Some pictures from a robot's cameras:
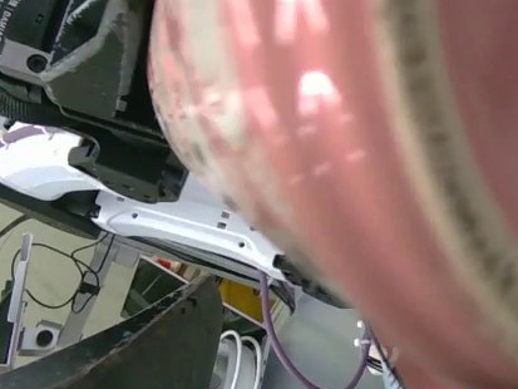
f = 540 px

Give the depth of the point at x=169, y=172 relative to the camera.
~0.321 m
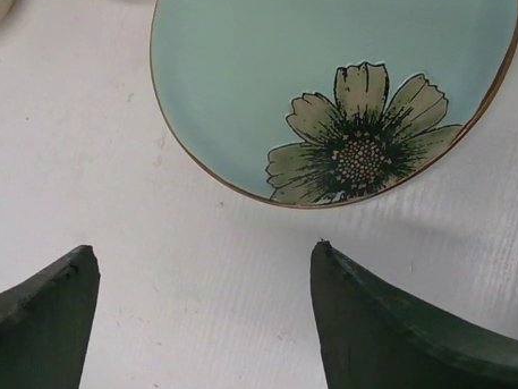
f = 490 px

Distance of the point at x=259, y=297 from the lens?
~0.300 m
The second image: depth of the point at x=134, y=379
~0.332 m
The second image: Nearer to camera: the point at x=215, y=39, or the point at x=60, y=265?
the point at x=60, y=265
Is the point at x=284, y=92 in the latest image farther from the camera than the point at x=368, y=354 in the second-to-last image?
no
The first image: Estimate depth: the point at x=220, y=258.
~0.544 m
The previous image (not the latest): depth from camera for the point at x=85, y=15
~0.207 m
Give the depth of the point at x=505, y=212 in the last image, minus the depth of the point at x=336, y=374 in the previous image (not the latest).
-0.384 m
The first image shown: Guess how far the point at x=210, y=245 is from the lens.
~0.520 m
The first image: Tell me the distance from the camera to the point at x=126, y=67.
~0.201 m
